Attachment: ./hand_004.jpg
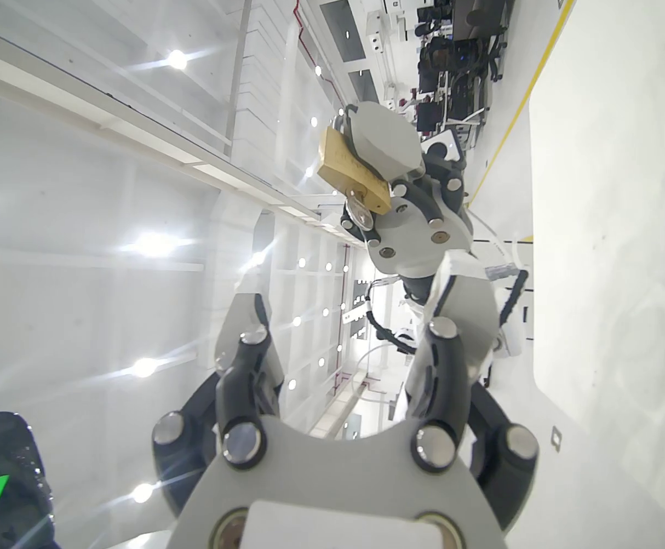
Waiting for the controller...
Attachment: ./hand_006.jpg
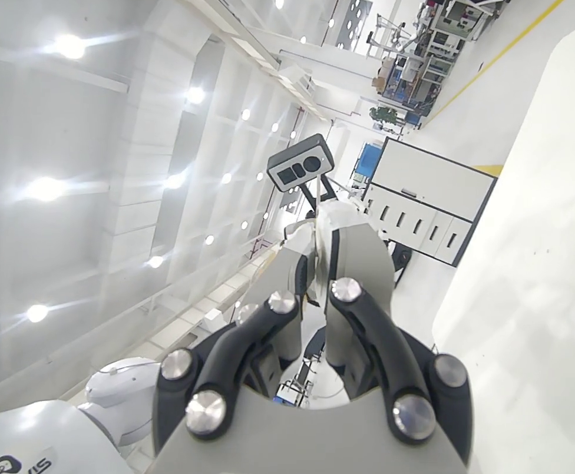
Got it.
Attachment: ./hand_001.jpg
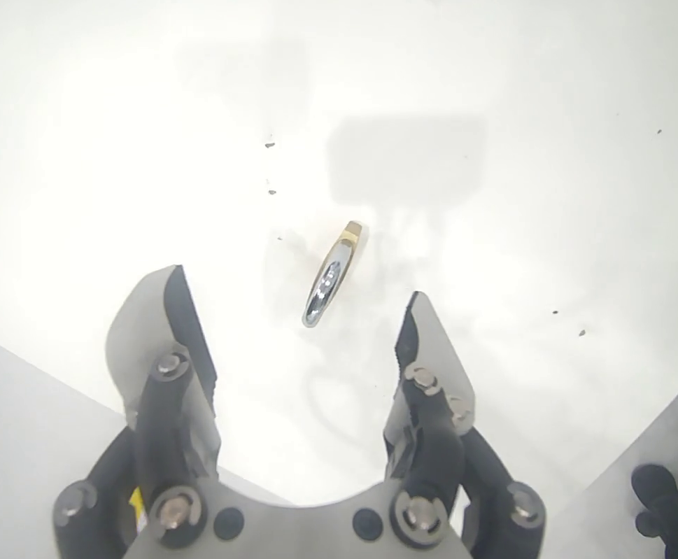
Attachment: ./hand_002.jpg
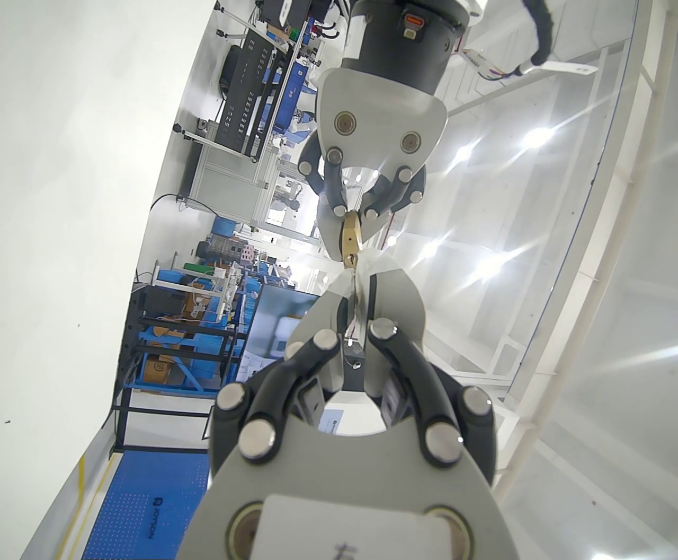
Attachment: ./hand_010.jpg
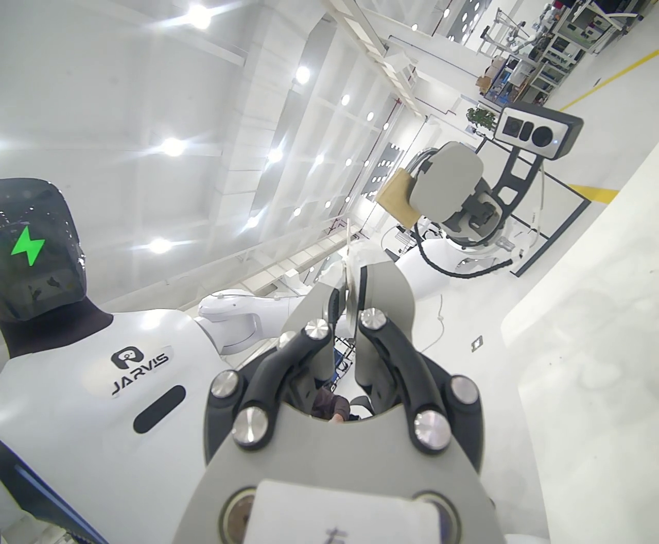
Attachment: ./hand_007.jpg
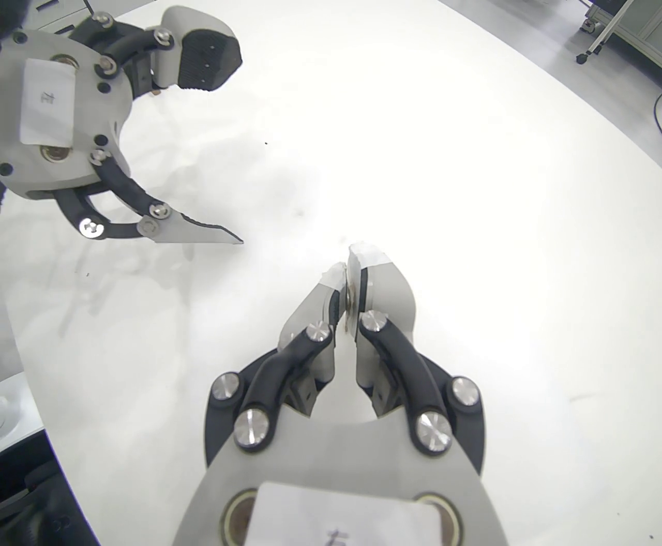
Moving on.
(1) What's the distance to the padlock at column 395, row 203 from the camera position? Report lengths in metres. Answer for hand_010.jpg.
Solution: 0.20
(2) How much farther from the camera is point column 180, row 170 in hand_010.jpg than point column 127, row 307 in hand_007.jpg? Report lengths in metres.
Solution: 2.92
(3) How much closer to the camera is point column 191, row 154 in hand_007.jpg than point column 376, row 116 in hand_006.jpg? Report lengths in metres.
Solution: 5.18
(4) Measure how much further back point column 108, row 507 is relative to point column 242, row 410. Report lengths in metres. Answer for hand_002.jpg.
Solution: 1.99
